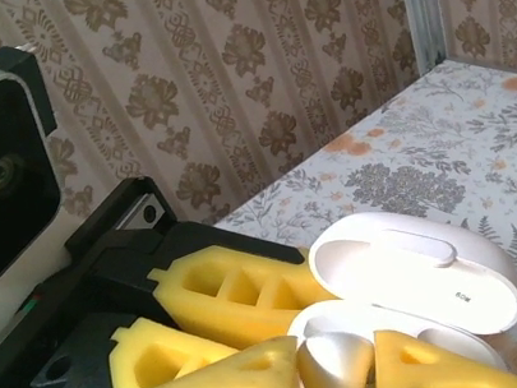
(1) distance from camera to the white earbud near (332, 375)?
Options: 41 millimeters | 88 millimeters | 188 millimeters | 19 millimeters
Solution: 88 millimeters
